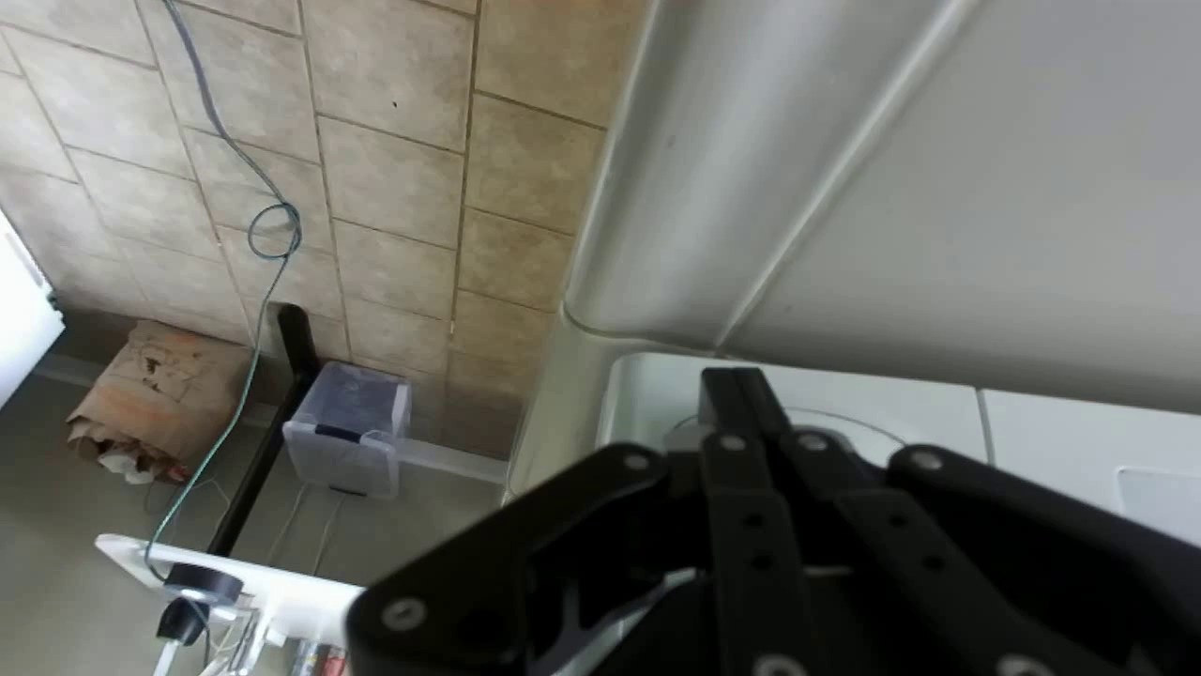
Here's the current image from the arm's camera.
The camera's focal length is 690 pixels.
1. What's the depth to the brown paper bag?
203.9 centimetres or so.
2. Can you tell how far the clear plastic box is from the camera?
Depth: 206.4 centimetres.
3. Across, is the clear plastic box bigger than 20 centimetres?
Yes.
